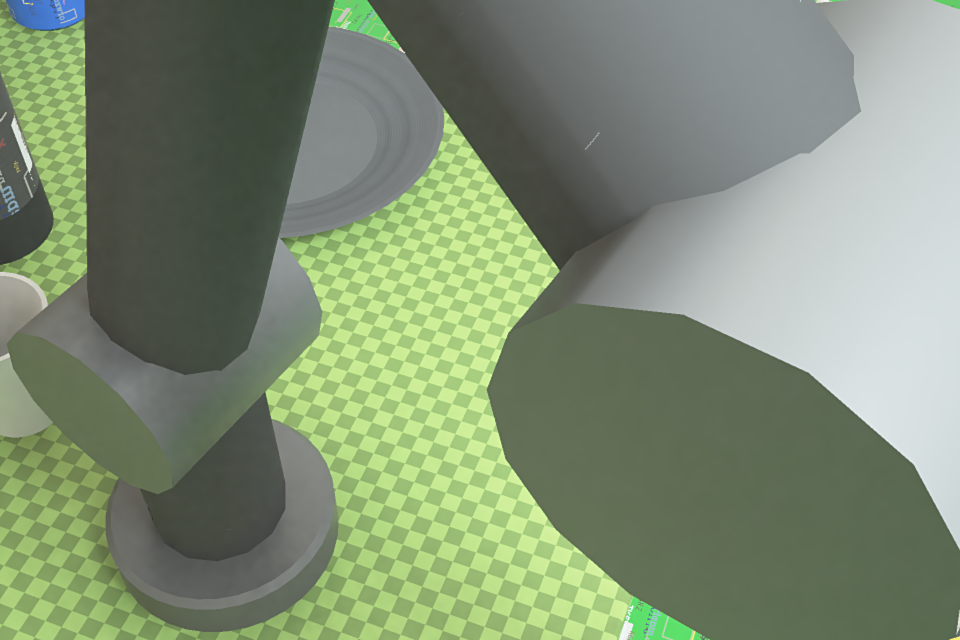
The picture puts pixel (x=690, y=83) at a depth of 22 cm.
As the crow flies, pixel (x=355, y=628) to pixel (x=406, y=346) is 20 cm.
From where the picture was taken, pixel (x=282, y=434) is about 72 cm away.
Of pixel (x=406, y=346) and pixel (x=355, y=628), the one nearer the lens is pixel (x=355, y=628).
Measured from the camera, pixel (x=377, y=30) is 245 cm away.
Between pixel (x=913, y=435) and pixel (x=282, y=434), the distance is 56 cm.
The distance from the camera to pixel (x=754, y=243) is 21 cm.
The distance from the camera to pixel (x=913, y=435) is 19 cm.
